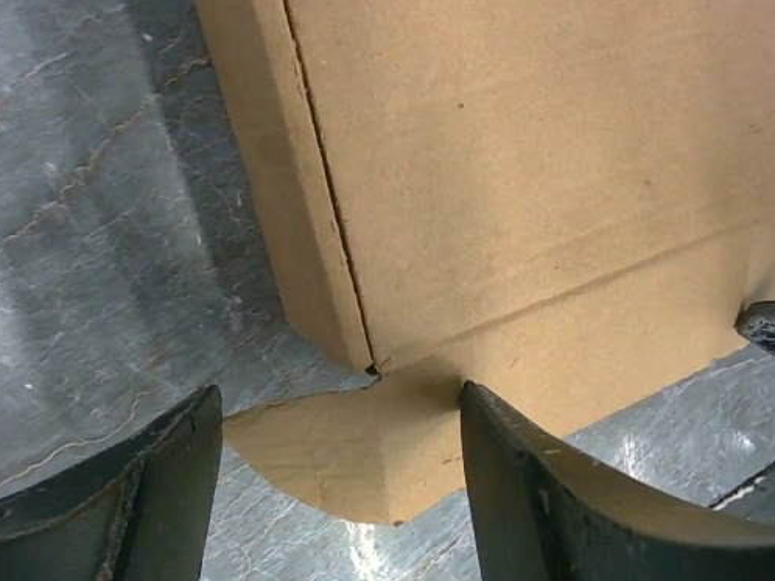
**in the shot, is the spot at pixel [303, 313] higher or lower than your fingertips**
Higher.

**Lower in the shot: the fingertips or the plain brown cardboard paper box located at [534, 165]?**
The fingertips.

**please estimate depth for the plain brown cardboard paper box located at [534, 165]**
Around 5.5 in.

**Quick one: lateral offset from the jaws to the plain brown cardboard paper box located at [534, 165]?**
Right by 1.8 in.

